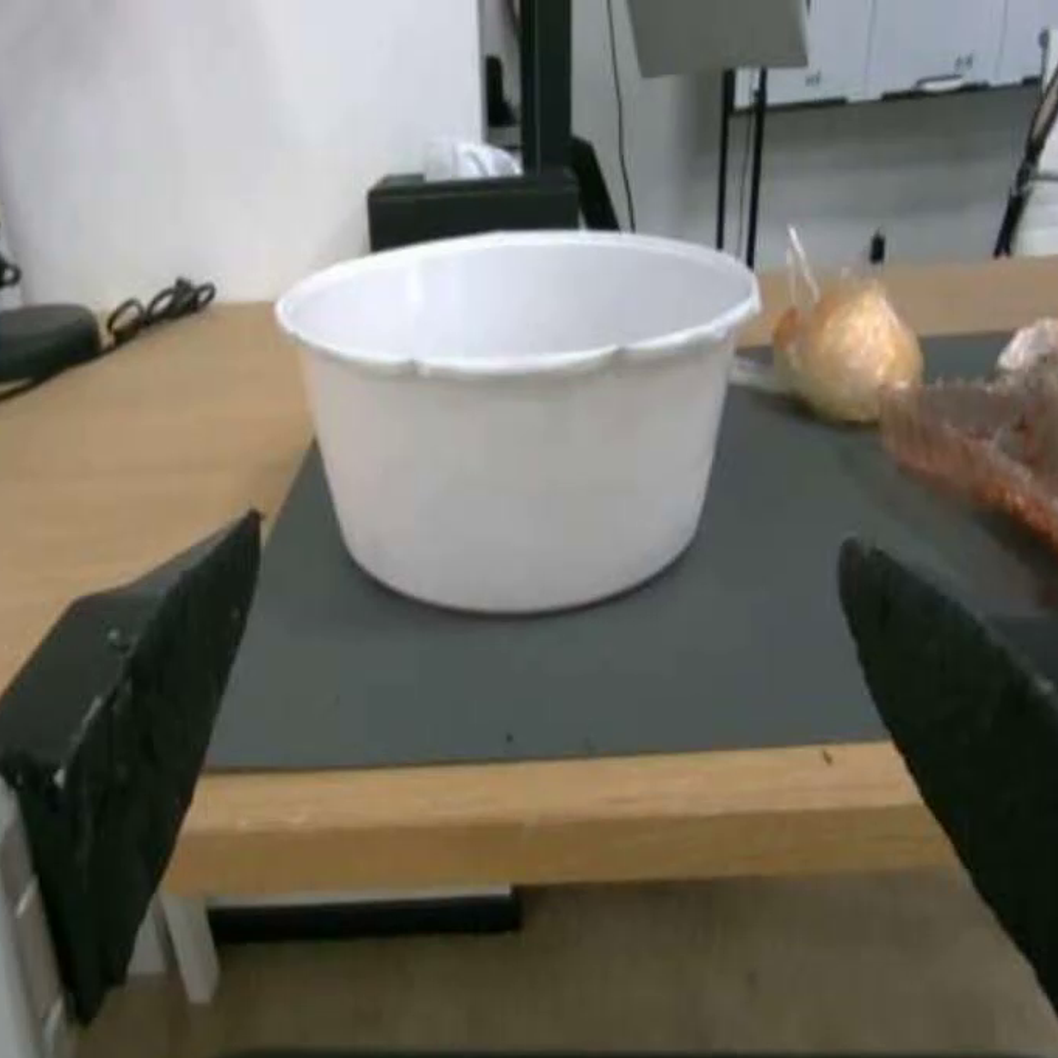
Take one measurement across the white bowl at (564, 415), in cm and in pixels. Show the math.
Actual span ≈ 17.6 cm
Endpoints: (321, 448), (724, 394)
Apparent span = √((724 − 321)² + (448 − 394)²) = 407 px
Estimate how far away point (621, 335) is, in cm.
44.0
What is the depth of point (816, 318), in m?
0.480
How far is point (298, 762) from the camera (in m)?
0.268
